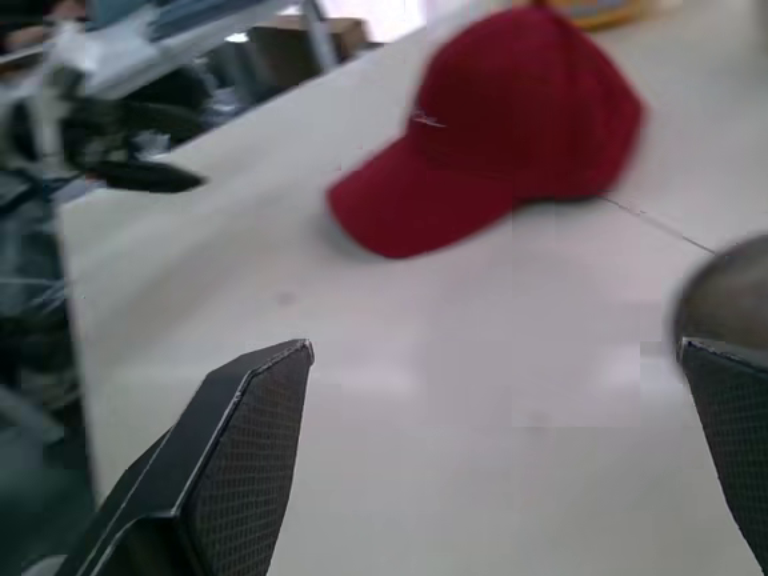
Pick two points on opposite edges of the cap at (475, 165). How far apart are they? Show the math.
Actual span ~ 22.5 cm
Edges: (386, 255), (595, 47)
Span in the image = sqrt((595 - 386)**2 + (255 - 47)**2) = 295 px
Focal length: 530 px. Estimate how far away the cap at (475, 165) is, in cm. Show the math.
Depth = focal length * actual span / span in the image = 530 * 22.5 / 295 = 40.4 cm
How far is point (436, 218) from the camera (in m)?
0.411
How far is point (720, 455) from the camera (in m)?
0.089
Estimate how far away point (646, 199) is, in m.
0.401
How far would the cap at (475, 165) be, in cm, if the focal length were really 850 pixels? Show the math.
Depth = focal length * actual span / span in the image = 850 * 22.5 / 295 = 64.8 cm
